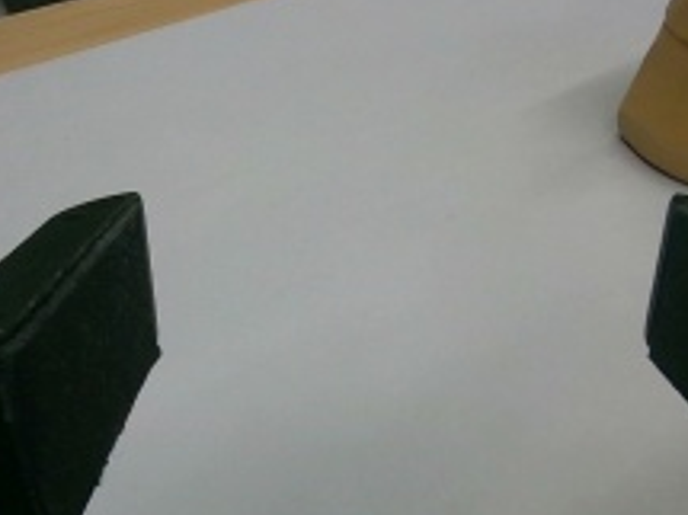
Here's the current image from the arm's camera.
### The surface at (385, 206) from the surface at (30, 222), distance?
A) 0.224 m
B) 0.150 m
B) 0.150 m

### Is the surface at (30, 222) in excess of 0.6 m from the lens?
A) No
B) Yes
A) No

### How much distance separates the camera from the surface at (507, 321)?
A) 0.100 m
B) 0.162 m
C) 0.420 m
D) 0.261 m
D) 0.261 m

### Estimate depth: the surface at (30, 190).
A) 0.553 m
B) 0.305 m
B) 0.305 m

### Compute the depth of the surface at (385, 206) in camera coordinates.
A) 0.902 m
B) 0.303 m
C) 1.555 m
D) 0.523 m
B) 0.303 m

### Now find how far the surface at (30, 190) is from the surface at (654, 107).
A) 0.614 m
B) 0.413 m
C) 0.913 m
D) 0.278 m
D) 0.278 m

